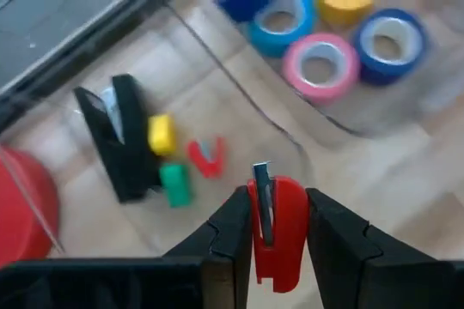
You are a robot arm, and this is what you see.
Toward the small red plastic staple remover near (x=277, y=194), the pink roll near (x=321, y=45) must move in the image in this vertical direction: down.
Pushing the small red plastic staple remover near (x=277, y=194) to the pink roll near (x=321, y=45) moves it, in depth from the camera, farther
